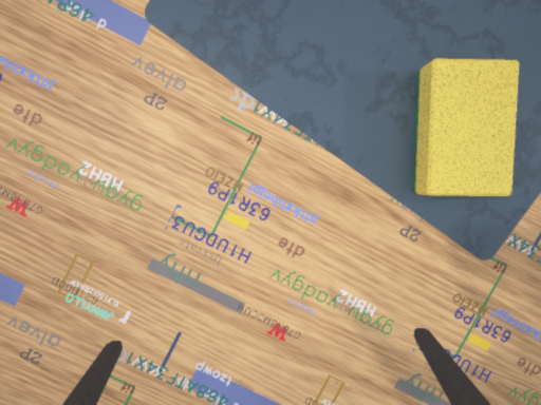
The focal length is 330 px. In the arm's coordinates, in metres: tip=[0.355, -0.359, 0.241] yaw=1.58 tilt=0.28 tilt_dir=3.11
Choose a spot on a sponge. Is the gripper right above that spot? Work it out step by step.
Sponge: at (465, 128)
Where the gripper would land: (262, 234)
Offset right in the image: about 0.169 m
Offset up in the image: about 0.086 m
Image right, in the arm's axes = (cos(yaw), sin(yaw)) = (cos(1.58), sin(1.58)) = (-0.009, 1.000)
Image up, in the arm's axes = (-sin(yaw), cos(yaw)) = (-1.000, -0.009)
Move = offset right * image right + offset up * image up = 0.169 * (-0.009, 1.000) + 0.086 * (-1.000, -0.009) = (-0.088, 0.168) m
New position = tip + move = (0.355, -0.359) + (-0.088, 0.168) = (0.267, -0.191) m
Distance to move = sqrt((-0.088)^2 + 0.168^2) = 0.190 m
Lined up (within 0.02 m)? 0.190 >= 0.02, so no
